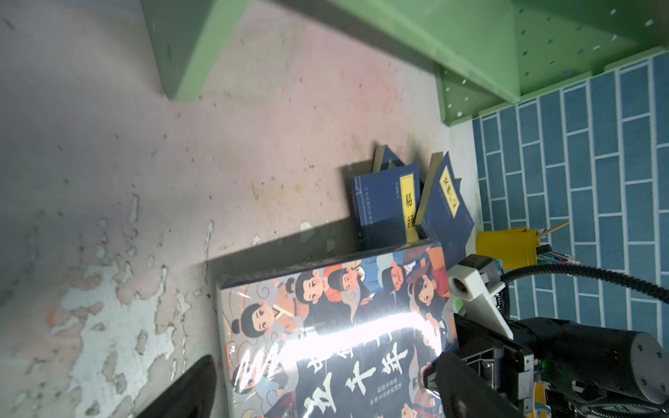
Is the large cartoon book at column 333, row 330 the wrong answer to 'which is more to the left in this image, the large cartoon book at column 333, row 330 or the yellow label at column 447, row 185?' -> no
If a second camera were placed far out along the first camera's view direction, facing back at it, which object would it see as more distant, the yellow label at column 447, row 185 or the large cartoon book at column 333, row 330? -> the large cartoon book
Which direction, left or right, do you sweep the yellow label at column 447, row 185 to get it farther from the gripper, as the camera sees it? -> right
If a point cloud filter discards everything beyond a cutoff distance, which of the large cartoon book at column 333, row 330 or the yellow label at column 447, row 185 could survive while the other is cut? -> the large cartoon book
